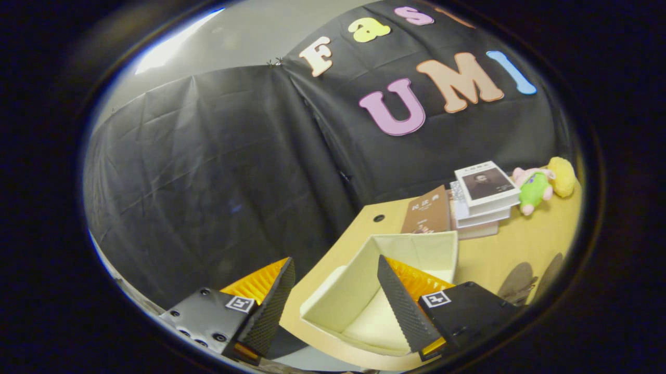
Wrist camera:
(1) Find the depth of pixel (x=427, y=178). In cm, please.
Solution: 80.0 cm.
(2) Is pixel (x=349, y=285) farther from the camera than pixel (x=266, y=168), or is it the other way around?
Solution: Pixel (x=266, y=168).
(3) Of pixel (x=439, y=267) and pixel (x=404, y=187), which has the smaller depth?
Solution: Pixel (x=439, y=267).
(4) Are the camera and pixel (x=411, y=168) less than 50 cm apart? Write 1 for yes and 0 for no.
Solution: 0
